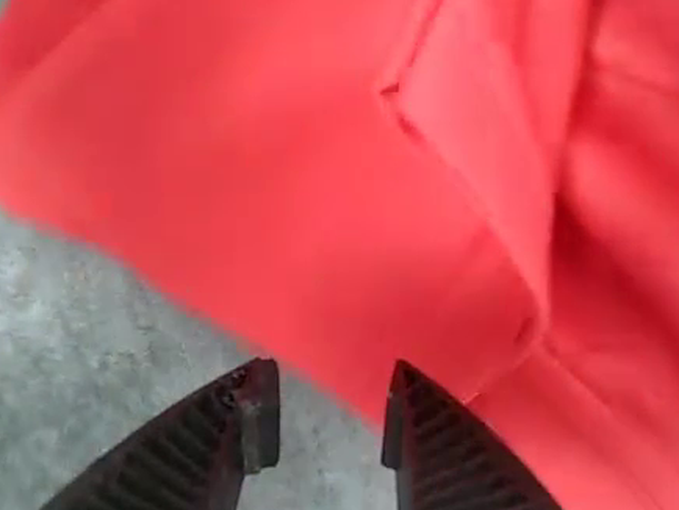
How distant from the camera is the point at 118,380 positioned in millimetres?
167

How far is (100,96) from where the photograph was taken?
14.1 cm

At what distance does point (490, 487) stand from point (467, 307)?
0.058 meters

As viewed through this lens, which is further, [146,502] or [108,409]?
[108,409]

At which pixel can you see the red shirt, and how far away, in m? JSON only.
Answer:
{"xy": [280, 157], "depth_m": 0.147}

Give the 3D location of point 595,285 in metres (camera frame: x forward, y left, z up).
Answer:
(0.151, -0.054, -0.006)

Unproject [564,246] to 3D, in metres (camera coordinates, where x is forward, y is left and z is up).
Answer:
(0.148, -0.047, 0.002)

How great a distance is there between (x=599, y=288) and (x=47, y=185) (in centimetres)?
11.8

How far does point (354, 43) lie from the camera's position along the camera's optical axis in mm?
133

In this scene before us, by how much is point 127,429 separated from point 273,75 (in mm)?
93

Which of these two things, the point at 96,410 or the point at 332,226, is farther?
the point at 96,410

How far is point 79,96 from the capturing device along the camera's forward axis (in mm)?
141

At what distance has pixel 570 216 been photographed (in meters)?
0.145

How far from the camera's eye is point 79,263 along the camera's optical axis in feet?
0.512

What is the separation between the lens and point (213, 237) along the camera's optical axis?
0.152 metres

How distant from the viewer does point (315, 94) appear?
0.138 meters

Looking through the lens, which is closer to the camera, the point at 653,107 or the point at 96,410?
the point at 653,107

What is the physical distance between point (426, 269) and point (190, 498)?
0.075 m
